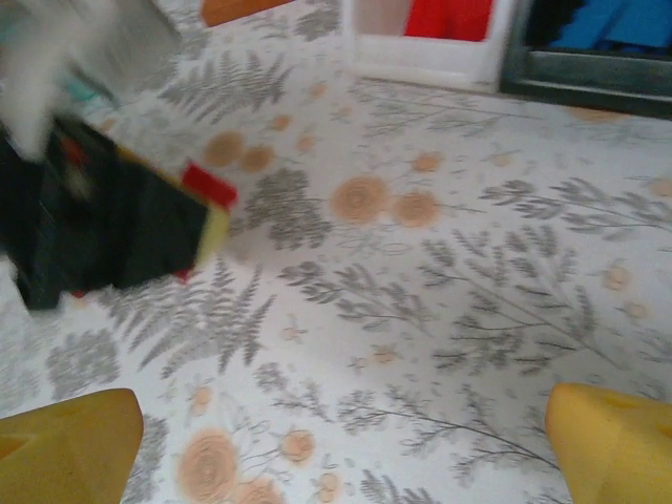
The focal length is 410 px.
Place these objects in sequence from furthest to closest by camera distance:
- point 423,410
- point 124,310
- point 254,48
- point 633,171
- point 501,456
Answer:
point 254,48, point 124,310, point 633,171, point 423,410, point 501,456

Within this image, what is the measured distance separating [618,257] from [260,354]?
0.703 feet

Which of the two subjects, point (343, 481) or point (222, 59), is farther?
point (222, 59)

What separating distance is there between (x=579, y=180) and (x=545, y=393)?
5.08 inches

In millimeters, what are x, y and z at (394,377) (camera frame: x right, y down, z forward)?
(31, 70, 228)

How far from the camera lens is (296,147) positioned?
334 millimetres

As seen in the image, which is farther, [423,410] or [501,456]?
[423,410]

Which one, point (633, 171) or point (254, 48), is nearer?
point (633, 171)

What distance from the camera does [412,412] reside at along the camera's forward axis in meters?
0.217

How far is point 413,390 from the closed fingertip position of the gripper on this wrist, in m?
0.140

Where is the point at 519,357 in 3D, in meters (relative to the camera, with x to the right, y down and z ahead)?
(0.094, 0.055, 0.213)

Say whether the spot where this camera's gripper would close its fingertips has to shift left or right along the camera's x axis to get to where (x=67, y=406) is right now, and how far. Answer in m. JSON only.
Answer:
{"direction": "left", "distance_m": 0.056}

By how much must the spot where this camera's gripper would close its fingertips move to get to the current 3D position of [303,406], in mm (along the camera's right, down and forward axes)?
(-22, 54, 144)

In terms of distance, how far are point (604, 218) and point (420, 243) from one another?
0.342 feet

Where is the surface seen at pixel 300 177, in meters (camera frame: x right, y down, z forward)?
(-0.030, -0.057, 0.318)

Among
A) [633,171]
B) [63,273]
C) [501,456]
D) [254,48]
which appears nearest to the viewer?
[63,273]

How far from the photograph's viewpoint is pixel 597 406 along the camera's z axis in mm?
77

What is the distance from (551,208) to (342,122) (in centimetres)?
17.0

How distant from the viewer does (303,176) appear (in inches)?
12.47

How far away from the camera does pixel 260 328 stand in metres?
0.269

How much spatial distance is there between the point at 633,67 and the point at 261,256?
0.251 metres

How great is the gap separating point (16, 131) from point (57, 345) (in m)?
0.227

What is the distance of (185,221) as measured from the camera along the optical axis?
0.194 metres

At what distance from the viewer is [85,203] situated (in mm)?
164

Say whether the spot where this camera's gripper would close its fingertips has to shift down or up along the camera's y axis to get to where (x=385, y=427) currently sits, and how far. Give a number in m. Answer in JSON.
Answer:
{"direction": "down", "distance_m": 0.058}

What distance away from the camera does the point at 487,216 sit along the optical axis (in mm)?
254

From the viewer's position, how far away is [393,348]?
236mm
